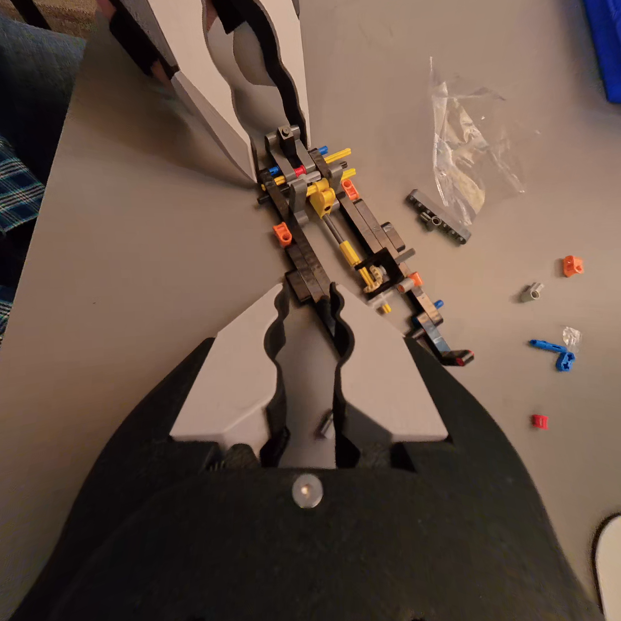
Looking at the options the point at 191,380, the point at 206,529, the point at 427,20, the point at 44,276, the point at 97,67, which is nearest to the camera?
the point at 206,529

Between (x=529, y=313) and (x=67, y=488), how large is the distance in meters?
0.306

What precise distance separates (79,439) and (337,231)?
0.191m

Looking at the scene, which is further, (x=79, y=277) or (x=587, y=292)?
(x=587, y=292)

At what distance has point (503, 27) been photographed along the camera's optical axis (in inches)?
9.91

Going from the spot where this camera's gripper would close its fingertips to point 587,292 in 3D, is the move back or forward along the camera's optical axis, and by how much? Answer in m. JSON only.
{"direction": "forward", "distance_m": 0.050}

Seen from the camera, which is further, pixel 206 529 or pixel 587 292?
pixel 587 292

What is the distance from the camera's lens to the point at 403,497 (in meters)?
0.048

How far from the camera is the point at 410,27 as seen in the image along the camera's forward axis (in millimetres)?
236

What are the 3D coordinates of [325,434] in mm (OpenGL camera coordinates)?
(8, -71, -150)

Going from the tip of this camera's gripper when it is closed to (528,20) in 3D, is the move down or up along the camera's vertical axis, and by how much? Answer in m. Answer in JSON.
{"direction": "up", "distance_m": 0.274}

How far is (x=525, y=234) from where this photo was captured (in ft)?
0.677

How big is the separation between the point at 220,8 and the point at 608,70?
35.1 centimetres

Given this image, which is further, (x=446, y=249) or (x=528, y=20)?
(x=528, y=20)

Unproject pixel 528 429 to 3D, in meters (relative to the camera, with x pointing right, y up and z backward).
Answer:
(0.145, -0.079, -0.174)

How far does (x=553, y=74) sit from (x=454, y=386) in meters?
0.355

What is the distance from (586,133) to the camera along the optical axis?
0.238 metres

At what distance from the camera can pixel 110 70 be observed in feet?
0.610

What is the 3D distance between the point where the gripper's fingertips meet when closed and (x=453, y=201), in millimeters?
139

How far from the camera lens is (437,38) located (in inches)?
9.35

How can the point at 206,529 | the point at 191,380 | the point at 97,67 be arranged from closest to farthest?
the point at 206,529 → the point at 191,380 → the point at 97,67

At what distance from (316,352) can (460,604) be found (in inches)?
5.13

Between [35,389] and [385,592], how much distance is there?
0.621ft

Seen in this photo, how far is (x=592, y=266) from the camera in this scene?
20.8 cm

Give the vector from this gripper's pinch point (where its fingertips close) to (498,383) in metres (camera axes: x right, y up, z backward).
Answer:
(0.128, -0.065, -0.025)

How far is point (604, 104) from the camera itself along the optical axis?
249 millimetres

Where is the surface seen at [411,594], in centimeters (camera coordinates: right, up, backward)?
(1.5, -4.2, -3.8)
